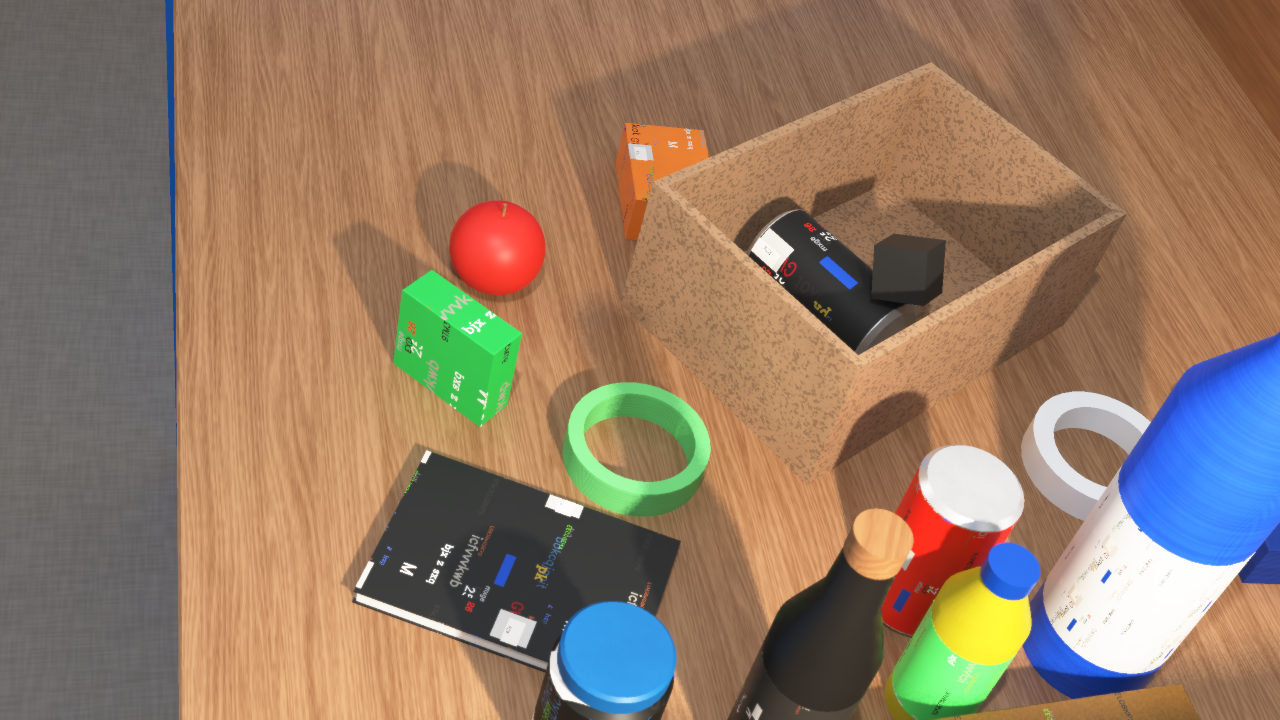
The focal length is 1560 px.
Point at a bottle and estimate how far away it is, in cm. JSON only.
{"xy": [829, 631], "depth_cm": 78.4}
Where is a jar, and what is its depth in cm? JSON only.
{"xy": [609, 666], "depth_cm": 81.1}
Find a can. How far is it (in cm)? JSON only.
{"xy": [828, 280], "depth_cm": 112.3}
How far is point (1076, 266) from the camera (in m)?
1.16
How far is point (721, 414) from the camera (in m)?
1.10
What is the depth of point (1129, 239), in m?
1.33
